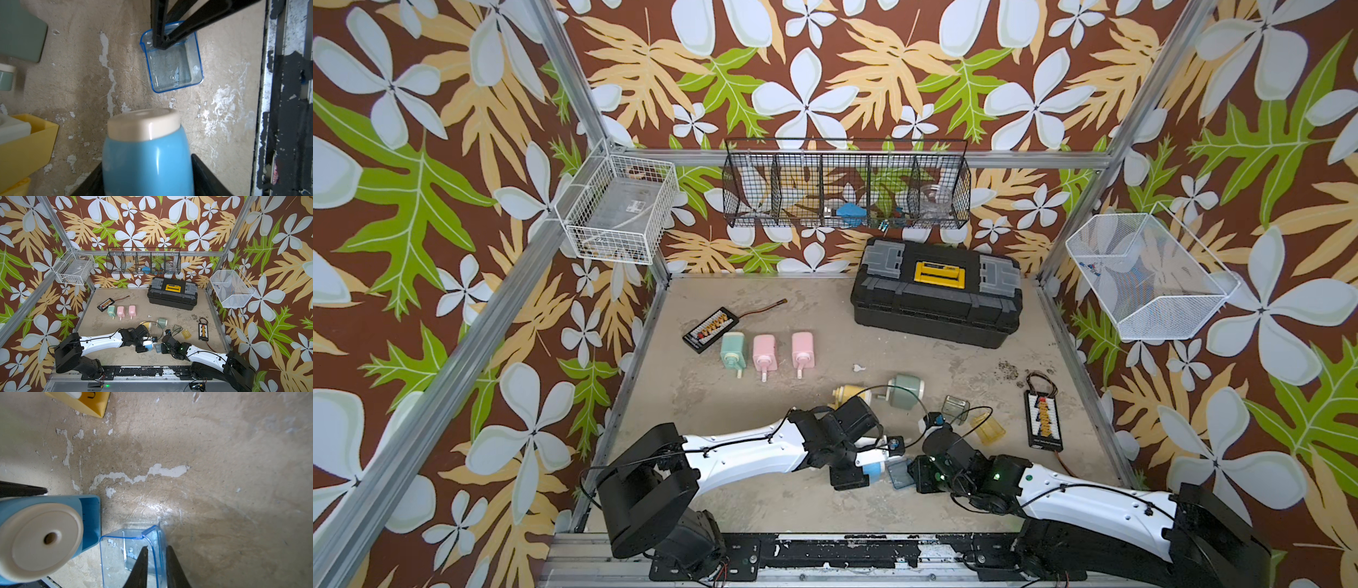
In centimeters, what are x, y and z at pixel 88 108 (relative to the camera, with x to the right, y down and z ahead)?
(-8.7, 1.2, 14.2)

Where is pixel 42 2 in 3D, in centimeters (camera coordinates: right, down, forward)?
(-14.8, -11.5, 14.0)

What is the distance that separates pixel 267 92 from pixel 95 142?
21.3 centimetres

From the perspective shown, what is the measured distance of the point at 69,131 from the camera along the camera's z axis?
0.14 metres

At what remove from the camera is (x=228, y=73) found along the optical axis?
0.446 feet

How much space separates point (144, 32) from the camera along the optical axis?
13.8 cm

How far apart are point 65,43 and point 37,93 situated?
7.1 cm

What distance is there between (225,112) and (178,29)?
0.334ft

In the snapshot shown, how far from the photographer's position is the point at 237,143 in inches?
5.43

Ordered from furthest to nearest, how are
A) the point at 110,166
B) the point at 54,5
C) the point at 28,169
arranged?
the point at 54,5 → the point at 28,169 → the point at 110,166

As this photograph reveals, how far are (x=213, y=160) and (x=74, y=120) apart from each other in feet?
0.58

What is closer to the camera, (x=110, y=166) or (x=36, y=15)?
(x=110, y=166)

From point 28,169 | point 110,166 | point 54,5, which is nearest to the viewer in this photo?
point 110,166

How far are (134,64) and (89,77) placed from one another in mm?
59

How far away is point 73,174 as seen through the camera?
0.476ft

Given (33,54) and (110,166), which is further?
(33,54)

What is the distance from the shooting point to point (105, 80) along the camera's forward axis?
0.14 m

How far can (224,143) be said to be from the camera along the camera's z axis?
13.8 centimetres

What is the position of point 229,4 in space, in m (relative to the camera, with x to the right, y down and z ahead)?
(0.045, -0.053, 0.070)

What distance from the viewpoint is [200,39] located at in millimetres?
136

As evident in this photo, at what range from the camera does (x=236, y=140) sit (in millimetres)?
138

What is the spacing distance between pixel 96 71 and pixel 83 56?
0.081ft

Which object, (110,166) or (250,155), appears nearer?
(110,166)
